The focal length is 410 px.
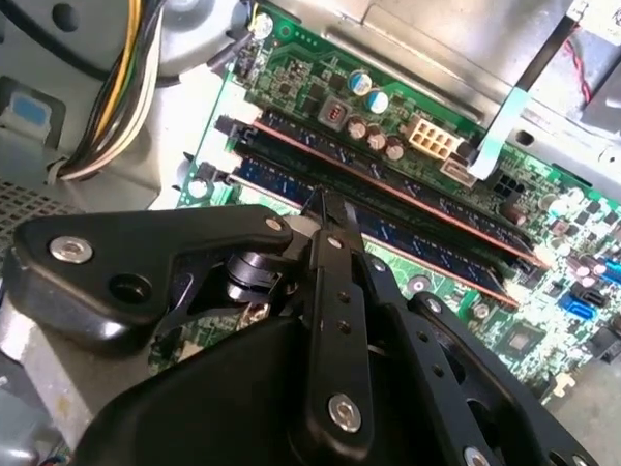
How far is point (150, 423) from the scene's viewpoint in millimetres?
55

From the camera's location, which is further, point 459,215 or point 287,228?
point 459,215

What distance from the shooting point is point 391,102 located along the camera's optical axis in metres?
0.17

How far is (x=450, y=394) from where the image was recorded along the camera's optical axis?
0.08 metres

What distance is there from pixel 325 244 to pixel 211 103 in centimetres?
9.0

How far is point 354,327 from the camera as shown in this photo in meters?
0.08

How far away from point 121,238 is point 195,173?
10.7 centimetres

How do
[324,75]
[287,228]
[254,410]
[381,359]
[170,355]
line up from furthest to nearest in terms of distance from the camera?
1. [170,355]
2. [324,75]
3. [287,228]
4. [381,359]
5. [254,410]

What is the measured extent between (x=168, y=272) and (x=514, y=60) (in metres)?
0.18

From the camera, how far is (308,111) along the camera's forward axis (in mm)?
167

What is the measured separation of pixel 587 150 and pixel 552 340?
0.344ft

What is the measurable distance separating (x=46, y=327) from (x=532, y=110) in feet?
0.66

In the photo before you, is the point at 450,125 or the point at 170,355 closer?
the point at 450,125

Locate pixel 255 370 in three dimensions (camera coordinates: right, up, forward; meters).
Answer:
(-0.010, -0.024, 0.071)

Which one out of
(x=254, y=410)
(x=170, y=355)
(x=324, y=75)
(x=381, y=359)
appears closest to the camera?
(x=254, y=410)

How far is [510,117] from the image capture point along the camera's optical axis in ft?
0.51

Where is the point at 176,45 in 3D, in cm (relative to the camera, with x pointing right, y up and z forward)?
(-5.4, 7.6, 16.6)

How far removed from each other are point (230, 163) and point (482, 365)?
0.11m

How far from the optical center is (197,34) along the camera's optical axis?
0.17m

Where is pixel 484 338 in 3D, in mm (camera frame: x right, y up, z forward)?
(96, -58, 224)

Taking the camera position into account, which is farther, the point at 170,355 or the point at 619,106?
the point at 170,355

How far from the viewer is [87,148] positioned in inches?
6.45

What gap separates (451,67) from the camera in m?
0.18
